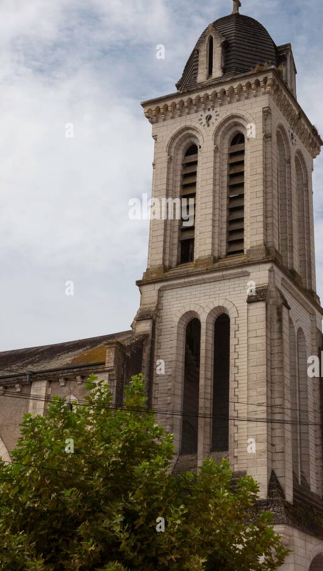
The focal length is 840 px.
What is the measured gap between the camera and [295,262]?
3319 cm

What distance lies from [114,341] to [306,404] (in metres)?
7.97

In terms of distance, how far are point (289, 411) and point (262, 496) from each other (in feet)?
12.1

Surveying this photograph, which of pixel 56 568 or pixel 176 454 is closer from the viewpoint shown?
pixel 56 568

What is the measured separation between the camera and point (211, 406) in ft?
93.2

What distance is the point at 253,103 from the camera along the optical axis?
33485mm

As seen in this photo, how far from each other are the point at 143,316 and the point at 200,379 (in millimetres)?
3482

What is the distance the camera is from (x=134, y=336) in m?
30.6

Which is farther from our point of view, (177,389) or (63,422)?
(177,389)

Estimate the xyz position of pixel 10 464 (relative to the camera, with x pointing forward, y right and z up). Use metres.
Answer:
(20.51, -3.63, -4.30)

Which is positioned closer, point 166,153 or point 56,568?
point 56,568

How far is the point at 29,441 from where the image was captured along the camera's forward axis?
64.6 feet

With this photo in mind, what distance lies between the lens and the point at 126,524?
18443 mm

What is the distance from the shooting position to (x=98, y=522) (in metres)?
18.1

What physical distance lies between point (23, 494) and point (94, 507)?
1613 millimetres

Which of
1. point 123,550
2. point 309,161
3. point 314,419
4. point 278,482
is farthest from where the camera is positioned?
point 309,161

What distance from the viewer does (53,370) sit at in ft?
93.6

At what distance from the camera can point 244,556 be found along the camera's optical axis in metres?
19.1

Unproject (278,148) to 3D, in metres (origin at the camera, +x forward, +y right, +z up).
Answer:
(34.64, 4.86, 5.70)

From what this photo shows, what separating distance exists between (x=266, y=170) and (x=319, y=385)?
27.9 ft

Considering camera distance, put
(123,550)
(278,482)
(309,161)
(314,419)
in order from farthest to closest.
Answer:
(309,161)
(314,419)
(278,482)
(123,550)

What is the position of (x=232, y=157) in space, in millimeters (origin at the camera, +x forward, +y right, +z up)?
(33483, 2848, 5142)

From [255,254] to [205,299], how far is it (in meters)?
2.39
